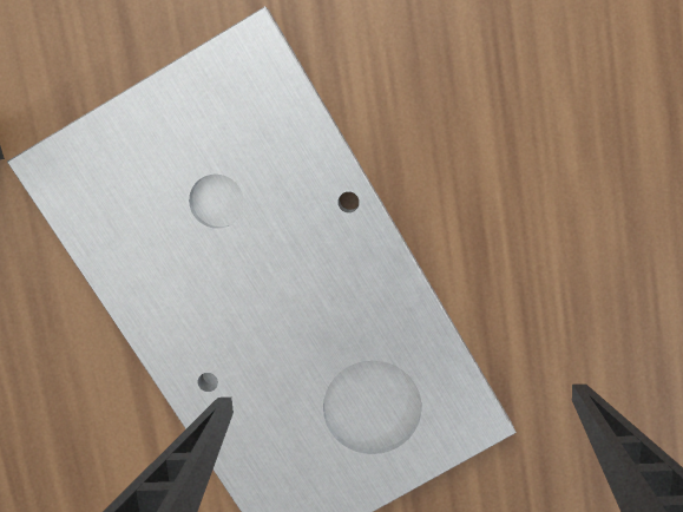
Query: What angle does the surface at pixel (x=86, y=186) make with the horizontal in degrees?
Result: 0
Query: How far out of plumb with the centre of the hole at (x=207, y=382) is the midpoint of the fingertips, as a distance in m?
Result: 0.066
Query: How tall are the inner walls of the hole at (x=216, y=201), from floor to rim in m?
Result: 0.003
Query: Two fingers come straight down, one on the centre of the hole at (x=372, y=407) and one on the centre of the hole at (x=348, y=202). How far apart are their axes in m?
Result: 0.070
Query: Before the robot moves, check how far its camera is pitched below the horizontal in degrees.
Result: 78
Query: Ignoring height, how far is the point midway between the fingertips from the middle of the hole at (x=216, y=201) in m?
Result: 0.071
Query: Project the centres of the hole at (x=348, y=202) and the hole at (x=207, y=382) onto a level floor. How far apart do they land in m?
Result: 0.076
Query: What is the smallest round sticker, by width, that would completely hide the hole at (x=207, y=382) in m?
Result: 0.007
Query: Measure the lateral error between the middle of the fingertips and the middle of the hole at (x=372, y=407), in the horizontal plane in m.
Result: 0.031
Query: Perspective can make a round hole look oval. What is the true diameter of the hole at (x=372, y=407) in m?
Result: 0.033
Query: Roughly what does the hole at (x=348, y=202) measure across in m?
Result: 0.007
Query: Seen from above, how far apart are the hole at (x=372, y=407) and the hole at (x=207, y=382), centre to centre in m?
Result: 0.055
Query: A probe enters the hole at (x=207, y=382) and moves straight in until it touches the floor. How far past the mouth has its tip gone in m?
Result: 0.006
